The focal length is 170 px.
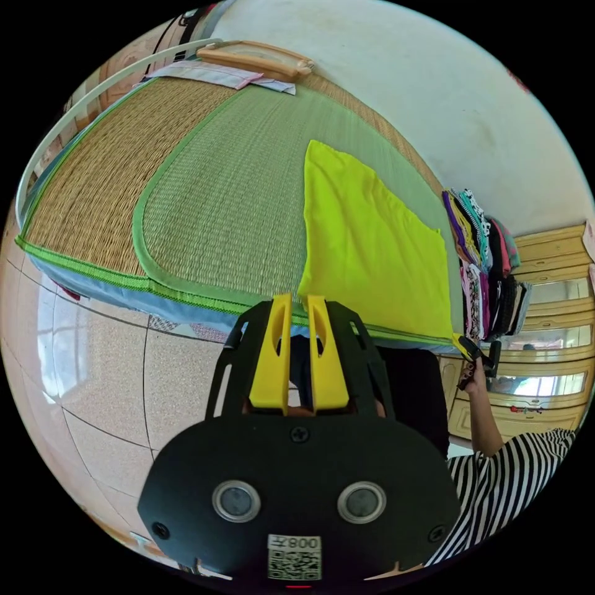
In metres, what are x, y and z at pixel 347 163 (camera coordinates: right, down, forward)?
(0.104, -0.302, 0.302)

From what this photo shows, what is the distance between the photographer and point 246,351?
80 mm

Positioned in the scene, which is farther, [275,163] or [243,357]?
[275,163]

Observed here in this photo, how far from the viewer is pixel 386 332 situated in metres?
0.308

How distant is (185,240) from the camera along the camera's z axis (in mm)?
177

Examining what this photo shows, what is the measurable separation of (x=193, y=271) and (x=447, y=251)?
927 millimetres

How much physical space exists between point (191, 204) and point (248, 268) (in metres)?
0.120

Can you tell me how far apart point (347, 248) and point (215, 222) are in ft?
0.664

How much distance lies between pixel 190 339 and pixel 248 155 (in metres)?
0.721

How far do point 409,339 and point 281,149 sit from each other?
0.488m

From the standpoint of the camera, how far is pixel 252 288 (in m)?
0.212

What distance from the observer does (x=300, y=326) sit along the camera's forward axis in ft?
0.785

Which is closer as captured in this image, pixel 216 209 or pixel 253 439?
pixel 253 439

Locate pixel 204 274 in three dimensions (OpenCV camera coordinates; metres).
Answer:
(-0.112, -0.032, 0.187)

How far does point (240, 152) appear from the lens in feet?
0.717

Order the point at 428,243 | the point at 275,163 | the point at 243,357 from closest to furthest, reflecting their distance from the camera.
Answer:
1. the point at 243,357
2. the point at 275,163
3. the point at 428,243

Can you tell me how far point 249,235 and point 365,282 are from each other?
0.201 m

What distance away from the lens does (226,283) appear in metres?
0.198

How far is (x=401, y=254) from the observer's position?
1.133 ft

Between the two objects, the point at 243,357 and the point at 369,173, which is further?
the point at 369,173

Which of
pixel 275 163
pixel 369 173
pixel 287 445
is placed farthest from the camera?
pixel 369 173

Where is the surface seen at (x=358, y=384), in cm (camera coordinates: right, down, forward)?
(2.5, 3.5, 6.6)

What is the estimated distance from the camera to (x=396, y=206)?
0.372 metres
